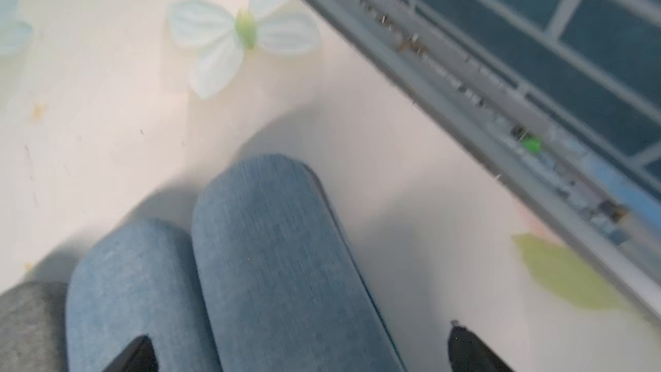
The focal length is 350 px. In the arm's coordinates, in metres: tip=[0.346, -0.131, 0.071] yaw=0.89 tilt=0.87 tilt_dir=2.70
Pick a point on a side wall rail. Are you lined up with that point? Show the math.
Side wall rail: at (498, 86)
Going straight down, the gripper lands at: (323, 332)
Offset right in the picture ~ 0.100 m
Offset up in the picture ~ 0.130 m
Picture right, in the arm's axes = (cos(yaw), sin(yaw)) = (cos(0.89), sin(0.89)) = (0.629, 0.777)
Picture up, in the arm's axes = (-sin(yaw), cos(yaw)) = (-0.777, 0.629)
Move = offset right * picture right + offset up * picture up = 0.100 * (0.629, 0.777) + 0.130 * (-0.777, 0.629) = (-0.038, 0.159) m
New position = tip + move = (0.346, -0.131) + (-0.038, 0.159) = (0.308, 0.028) m
Length of the move = sqrt((-0.038)**2 + 0.159**2) = 0.163 m
Lined up (within 0.02 m)? 0.163 >= 0.02, so no
